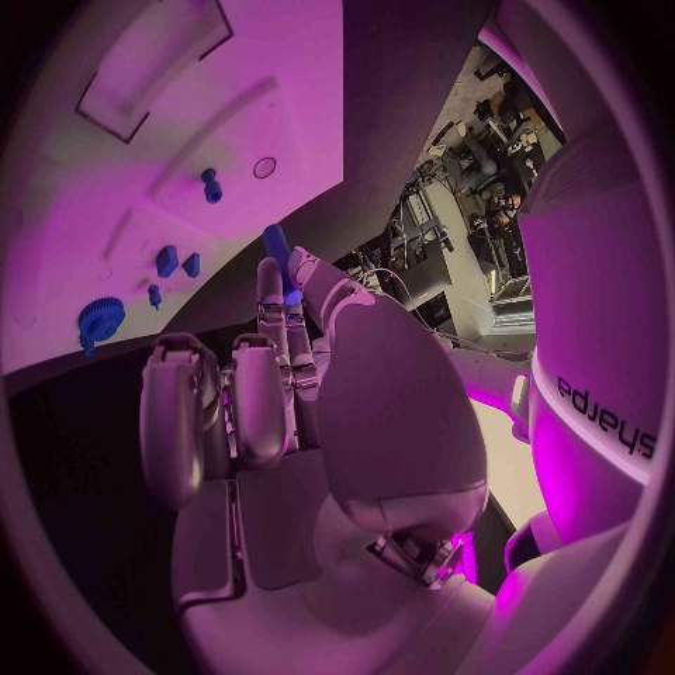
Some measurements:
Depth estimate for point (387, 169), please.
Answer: Somewhere near 0.257 m.
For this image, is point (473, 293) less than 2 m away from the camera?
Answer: No.
